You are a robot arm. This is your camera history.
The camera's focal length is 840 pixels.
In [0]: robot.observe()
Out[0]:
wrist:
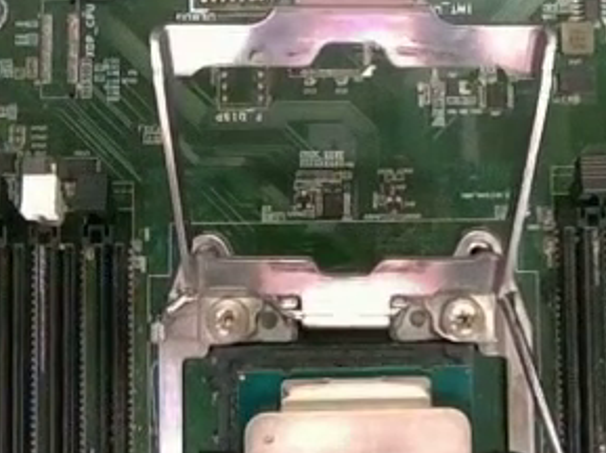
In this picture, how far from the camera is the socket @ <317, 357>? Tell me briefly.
16.4 cm from the camera.
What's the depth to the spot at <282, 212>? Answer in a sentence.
That's 17.3 cm.
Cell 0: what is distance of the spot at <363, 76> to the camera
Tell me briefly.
Around 17.2 cm.
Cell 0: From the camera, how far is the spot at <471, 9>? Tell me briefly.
Roughly 17.1 cm.
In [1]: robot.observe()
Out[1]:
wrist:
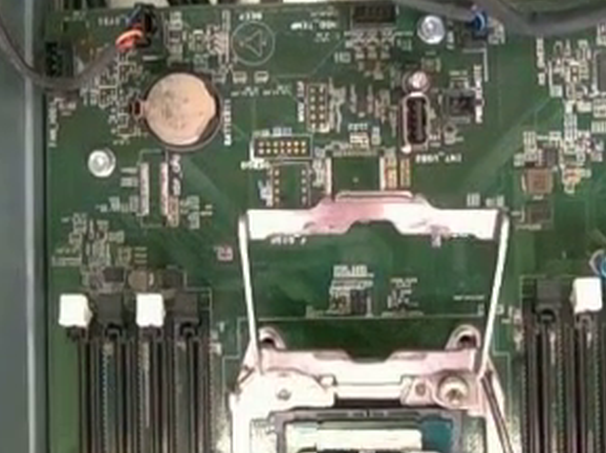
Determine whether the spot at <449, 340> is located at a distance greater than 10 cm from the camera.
Yep
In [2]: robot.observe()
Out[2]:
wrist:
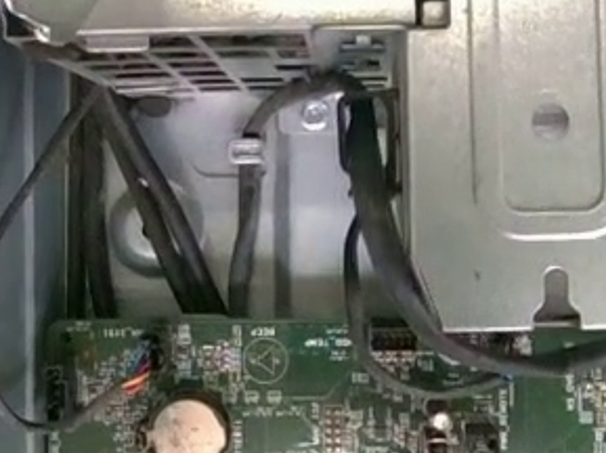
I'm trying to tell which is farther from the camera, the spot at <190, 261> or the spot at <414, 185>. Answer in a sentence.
That would be the spot at <190, 261>.
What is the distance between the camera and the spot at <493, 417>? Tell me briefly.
Somewhere near 22.6 cm.
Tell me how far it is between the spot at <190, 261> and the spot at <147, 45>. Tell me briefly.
9.7 cm
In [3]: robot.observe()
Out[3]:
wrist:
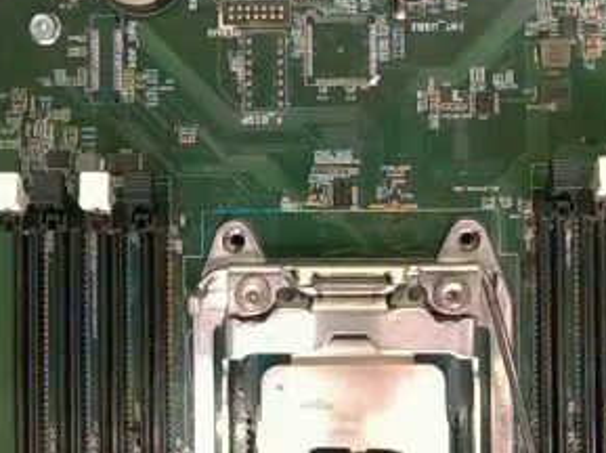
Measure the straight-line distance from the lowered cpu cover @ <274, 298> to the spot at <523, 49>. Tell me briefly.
Best guess: 8.4 cm.
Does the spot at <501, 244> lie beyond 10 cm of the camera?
Yep
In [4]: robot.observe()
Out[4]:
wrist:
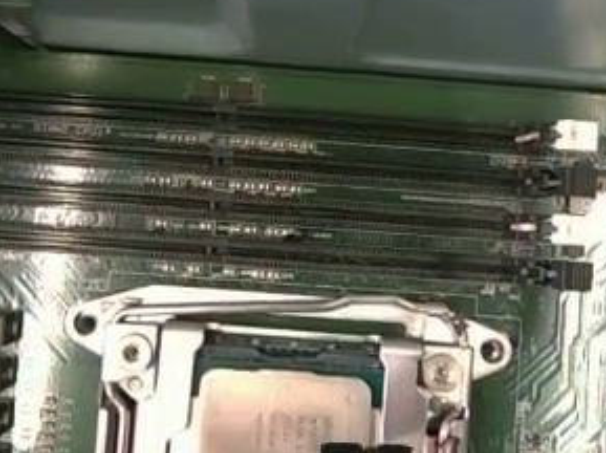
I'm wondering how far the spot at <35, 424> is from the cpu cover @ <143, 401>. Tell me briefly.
Around 2.7 cm.
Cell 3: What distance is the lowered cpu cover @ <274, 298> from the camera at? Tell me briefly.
Roughly 19.6 cm from the viewpoint.
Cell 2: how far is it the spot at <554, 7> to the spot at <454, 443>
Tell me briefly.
Straight line: 12.8 cm.
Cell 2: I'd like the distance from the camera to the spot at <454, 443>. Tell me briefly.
22.6 cm, roughly.
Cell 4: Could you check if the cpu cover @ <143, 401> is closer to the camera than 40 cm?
Yep
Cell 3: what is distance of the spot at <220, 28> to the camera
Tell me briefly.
About 20.0 cm from the camera.
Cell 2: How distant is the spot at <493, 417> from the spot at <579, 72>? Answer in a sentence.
It's about 11.5 cm.
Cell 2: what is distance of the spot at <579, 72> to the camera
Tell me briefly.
Around 14.1 cm.
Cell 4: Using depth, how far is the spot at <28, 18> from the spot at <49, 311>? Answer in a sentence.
It comes to 6.7 cm.
